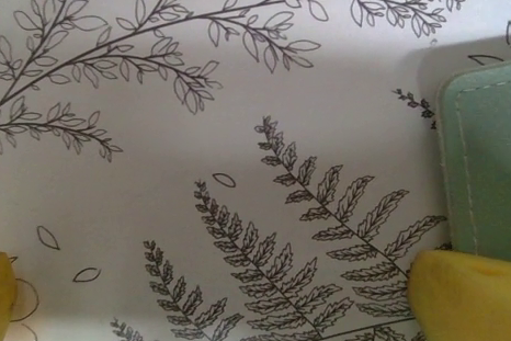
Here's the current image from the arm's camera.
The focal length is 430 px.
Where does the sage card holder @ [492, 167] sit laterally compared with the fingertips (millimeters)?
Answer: Probably 54 millimeters to the right.
